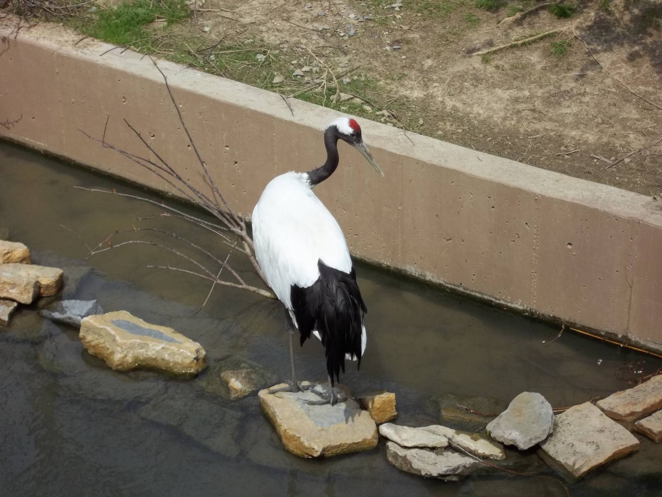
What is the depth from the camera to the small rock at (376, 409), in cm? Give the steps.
Edge pixels: (359, 404), (396, 404)
Actual size parallel to the image plane ≈ 13.5 cm
Size in the image = 396 - 359 = 37 px
Focal length ≈ 1830 px
Distance = focal length · actual size / size in the image = 1830 · 13.5 / 37 = 667.7 cm
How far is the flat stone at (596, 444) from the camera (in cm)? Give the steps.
Edge pixels: (546, 463), (623, 426)
Actual size parallel to the image plane ≈ 30.8 cm
Size in the image = √((623 - 546)² + (463 - 426)²) = 85 px
Distance = focal length · actual size / size in the image = 1830 · 30.8 / 85 = 663.1 cm
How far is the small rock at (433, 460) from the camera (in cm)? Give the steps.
Edge pixels: (385, 454), (480, 466)
Actual size parallel to the image plane ≈ 33.5 cm
Size in the image = √((480 - 385)² + (466 - 454)²) = 96 px
Distance = focal length · actual size / size in the image = 1830 · 33.5 / 96 = 638.6 cm
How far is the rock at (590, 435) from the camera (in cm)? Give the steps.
Edge pixels: (546, 463), (622, 425)
Actual size parallel to the image plane ≈ 30.5 cm
Size in the image = √((622 - 546)² + (463 - 425)²) = 85 px
Distance = focal length · actual size / size in the image = 1830 · 30.5 / 85 = 656.6 cm
